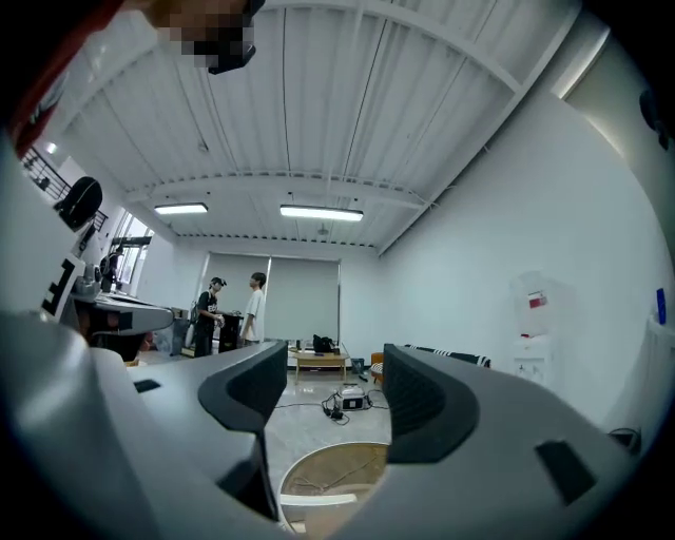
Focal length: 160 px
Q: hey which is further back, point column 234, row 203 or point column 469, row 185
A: point column 234, row 203
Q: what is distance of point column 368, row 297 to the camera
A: ~11.2 feet
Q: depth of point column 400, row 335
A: ~8.7 feet
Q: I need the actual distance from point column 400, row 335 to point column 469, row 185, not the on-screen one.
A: ~8.3 feet
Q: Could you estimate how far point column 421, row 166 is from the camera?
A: ~5.2 feet
